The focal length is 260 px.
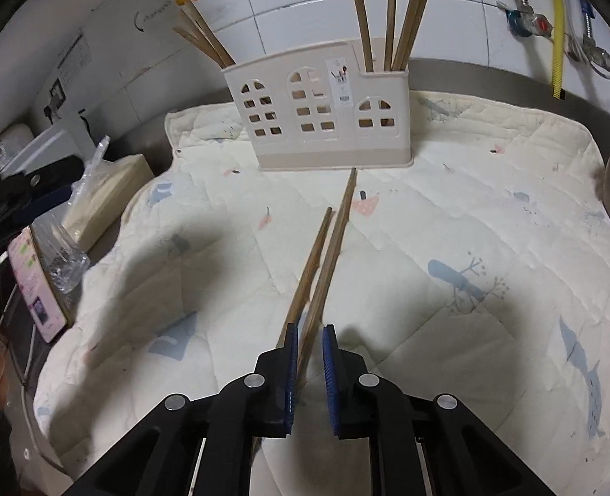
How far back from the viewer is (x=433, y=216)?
0.194m

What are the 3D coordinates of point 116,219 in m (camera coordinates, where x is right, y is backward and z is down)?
(-0.354, -0.387, -0.061)

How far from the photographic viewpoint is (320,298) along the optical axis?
161mm

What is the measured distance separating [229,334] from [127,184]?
1.376 feet

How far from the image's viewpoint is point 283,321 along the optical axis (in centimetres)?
15.8

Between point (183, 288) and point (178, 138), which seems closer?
point (183, 288)

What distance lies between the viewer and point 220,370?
14.1 centimetres

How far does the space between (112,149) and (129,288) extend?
1.653ft

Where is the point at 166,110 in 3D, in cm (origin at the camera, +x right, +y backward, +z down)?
(-27.6, -41.0, -28.3)

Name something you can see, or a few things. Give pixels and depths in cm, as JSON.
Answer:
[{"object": "cloth", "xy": [474, 217], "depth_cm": 18.2}, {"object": "holder", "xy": [315, 120], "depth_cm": 24.5}]

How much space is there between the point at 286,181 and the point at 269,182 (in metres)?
0.022

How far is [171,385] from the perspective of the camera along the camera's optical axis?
13.7 centimetres

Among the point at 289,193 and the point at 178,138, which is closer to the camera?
the point at 289,193

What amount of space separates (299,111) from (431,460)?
28.3 cm

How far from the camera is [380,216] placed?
0.207 m

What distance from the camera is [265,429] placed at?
2.39 inches

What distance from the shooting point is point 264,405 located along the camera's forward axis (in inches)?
2.68
